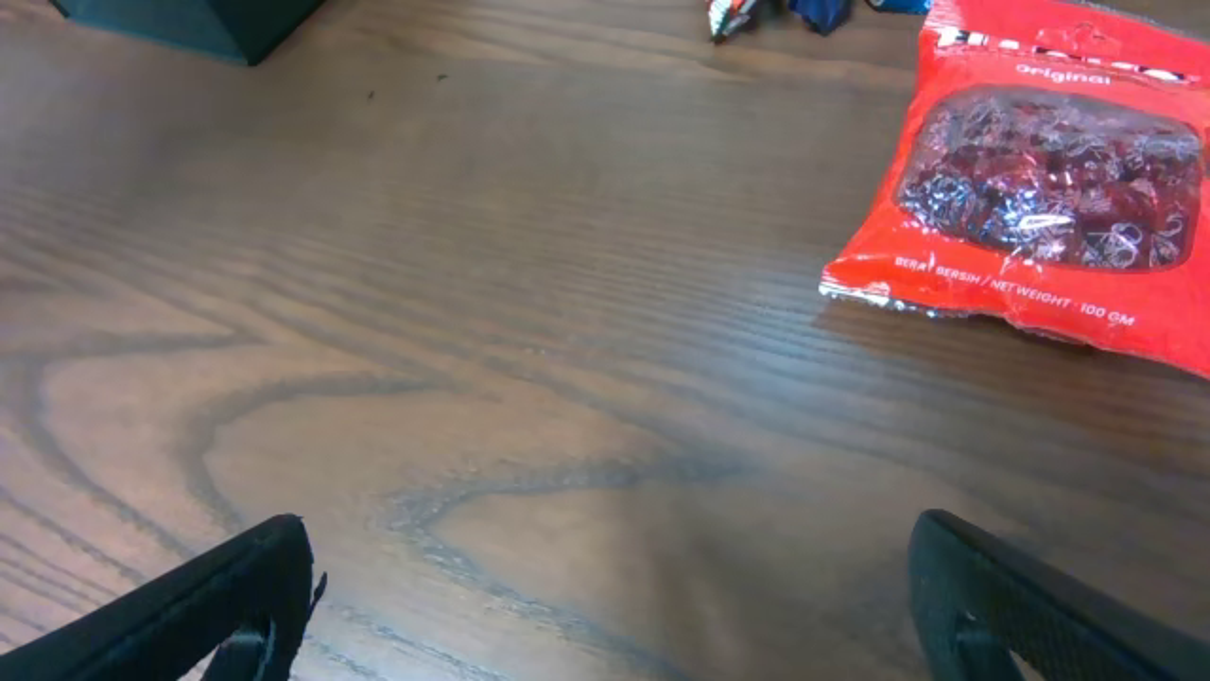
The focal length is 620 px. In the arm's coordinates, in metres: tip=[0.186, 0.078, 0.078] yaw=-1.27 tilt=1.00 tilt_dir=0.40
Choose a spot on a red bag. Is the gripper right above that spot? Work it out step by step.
Red bag: at (1035, 226)
Spot straight below the gripper: (648, 634)
Gap right in the picture ≈ 0.121 m
Gap up in the picture ≈ 0.104 m
Picture right, in the arm's axes = (cos(yaw), sin(yaw)) = (cos(-1.27), sin(-1.27)) = (0.296, -0.955)
Picture up, in the arm's axes = (-sin(yaw), cos(yaw)) = (0.955, 0.296)
Move = gap right × picture right + gap up × picture up = 0.121 × (0.296, -0.955) + 0.104 × (0.955, 0.296) = (0.135, -0.085) m
Target = tip + move = (0.186, 0.078) + (0.135, -0.085) = (0.321, -0.007) m
Distance to move = √(0.135² + (-0.085)²) = 0.160 m
Lined up (within 0.02 m)? 0.160 ≥ 0.02, so no
